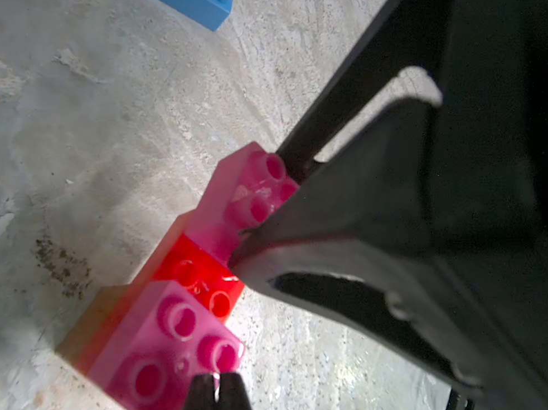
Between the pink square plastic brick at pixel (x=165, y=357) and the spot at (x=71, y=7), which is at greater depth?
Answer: The spot at (x=71, y=7).
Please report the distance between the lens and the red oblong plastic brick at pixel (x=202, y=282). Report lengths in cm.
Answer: 12.1 centimeters.
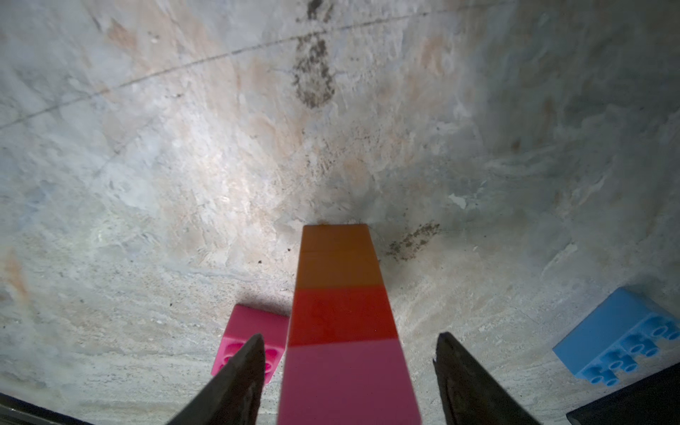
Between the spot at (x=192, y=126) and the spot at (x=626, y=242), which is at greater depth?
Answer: The spot at (x=626, y=242).
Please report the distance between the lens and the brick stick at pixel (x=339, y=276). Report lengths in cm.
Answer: 8.9 centimeters.
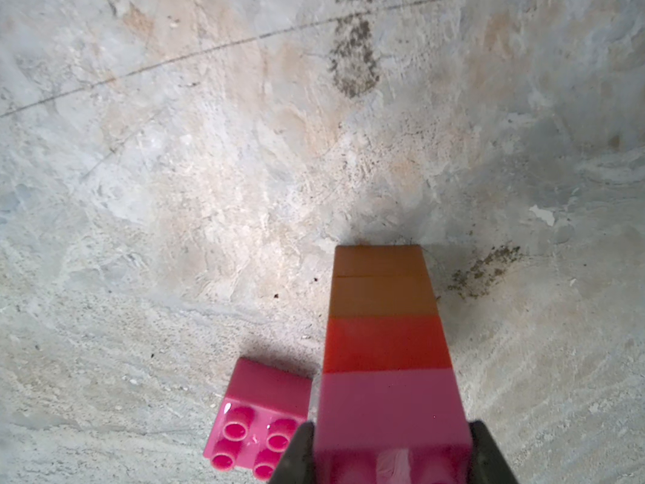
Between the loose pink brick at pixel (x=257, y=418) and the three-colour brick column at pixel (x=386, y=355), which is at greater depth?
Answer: The loose pink brick.
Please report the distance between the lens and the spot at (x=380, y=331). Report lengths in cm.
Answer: 11.0 centimeters.
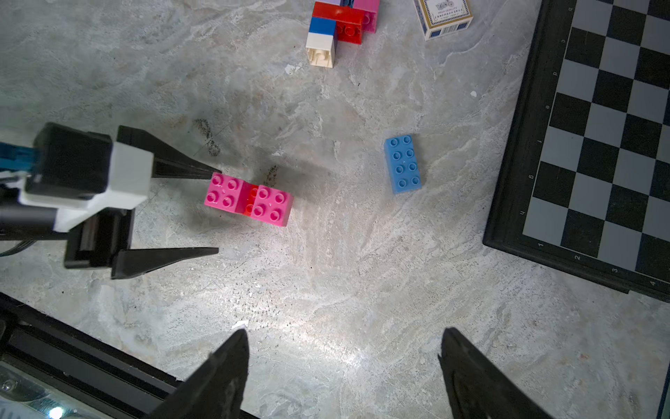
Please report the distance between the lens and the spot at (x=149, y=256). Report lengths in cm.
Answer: 21.1 centimeters.
